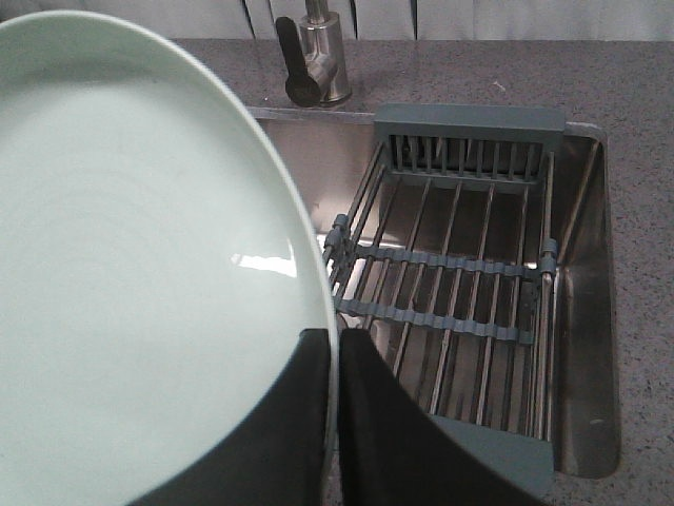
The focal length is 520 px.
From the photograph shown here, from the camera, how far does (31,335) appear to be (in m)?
0.172

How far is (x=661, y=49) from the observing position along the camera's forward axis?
1.865 feet

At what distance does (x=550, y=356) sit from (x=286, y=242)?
0.297m

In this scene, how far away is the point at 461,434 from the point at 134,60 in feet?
0.888

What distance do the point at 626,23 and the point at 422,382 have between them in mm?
483

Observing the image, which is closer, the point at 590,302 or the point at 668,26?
the point at 590,302

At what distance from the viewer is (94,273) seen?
171 mm

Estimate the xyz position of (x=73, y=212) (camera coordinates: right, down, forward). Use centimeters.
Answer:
(-8.8, -0.8, 17.5)

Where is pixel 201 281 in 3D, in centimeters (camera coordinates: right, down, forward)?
(-4.2, 1.4, 16.3)

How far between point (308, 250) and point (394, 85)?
1.651 ft

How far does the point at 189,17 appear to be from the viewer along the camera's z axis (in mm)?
793

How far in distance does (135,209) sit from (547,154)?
0.453 meters

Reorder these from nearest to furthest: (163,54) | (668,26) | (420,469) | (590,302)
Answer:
1. (420,469)
2. (163,54)
3. (590,302)
4. (668,26)

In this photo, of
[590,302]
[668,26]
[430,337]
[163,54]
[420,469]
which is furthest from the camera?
[668,26]

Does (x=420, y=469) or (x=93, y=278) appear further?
(x=93, y=278)

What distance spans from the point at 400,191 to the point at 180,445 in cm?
47.9

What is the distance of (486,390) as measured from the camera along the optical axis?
1.352 ft

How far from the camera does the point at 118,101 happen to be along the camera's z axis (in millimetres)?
176

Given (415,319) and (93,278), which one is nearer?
(93,278)

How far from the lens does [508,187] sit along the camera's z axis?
1.861 ft

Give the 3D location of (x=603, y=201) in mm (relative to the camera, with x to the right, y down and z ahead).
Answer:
(226, -30, 443)

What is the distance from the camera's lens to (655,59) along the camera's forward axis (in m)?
0.557

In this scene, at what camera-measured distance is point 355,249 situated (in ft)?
1.764
